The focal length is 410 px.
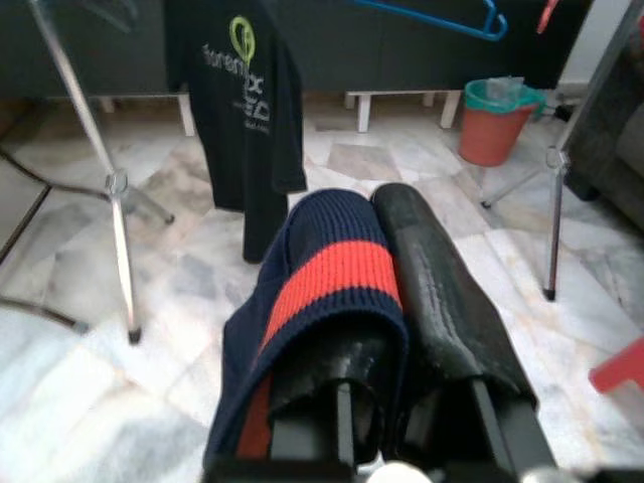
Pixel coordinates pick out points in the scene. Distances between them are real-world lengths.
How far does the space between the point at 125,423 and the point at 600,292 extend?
122.2 centimetres

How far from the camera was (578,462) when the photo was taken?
0.80 m

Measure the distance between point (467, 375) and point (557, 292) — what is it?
3.985 feet

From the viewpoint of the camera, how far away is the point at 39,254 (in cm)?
113.3

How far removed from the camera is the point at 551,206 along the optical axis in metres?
1.06

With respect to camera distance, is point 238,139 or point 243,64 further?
point 238,139

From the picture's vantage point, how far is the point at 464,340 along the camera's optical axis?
0.08 metres

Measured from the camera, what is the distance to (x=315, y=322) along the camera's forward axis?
0.08 m

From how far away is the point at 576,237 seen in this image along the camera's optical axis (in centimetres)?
128.2

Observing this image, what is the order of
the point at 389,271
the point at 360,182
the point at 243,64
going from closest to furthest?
the point at 389,271 < the point at 243,64 < the point at 360,182

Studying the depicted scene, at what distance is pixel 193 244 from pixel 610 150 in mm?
1322

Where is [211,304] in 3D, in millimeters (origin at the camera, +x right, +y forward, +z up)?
(-279, 1029, -170)

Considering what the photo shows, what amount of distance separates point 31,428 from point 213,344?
1.222 ft

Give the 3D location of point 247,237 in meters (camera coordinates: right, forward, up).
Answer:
(-0.175, 0.951, -0.002)

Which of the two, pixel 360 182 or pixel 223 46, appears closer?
pixel 223 46

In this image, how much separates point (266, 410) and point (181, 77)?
0.93m

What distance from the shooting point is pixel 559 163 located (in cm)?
101.7

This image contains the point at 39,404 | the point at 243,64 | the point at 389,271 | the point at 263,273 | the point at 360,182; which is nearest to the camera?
the point at 389,271

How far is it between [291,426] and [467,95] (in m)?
1.59

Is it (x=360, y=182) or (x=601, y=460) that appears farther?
(x=360, y=182)

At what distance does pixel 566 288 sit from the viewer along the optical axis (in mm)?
1123

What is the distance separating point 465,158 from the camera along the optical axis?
1.59 metres

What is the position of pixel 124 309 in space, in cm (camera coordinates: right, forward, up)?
(-49.2, 100.8, -17.9)
